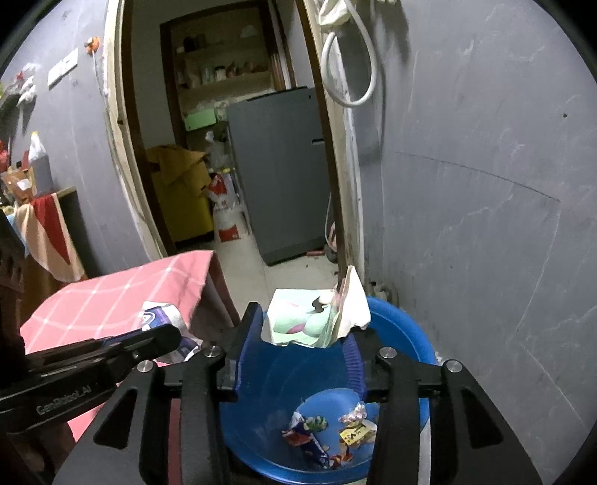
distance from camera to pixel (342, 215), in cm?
83.5cm
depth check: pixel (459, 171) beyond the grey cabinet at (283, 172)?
Nope
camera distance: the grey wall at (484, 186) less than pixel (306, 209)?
Yep
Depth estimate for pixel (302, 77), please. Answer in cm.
122.8cm
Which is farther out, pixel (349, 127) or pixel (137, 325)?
Pixel (349, 127)
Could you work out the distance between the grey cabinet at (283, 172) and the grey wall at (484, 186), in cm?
85.7cm
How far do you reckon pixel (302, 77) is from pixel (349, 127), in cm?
96.6cm
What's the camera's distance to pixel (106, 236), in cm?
60.3cm
